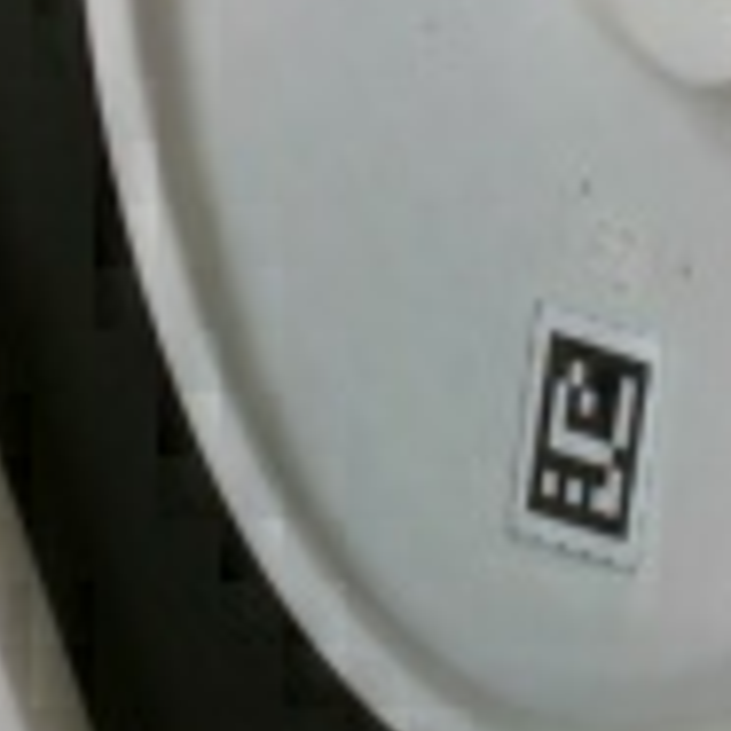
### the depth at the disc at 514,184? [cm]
Its depth is about 22.4 centimetres.

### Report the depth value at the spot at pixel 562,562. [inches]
Approximately 9.2 inches.

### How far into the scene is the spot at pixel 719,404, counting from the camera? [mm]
That's 231 millimetres.

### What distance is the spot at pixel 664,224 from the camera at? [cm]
22.6 centimetres or so.

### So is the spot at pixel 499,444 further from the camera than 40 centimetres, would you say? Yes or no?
no

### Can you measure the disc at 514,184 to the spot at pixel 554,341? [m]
0.018 metres

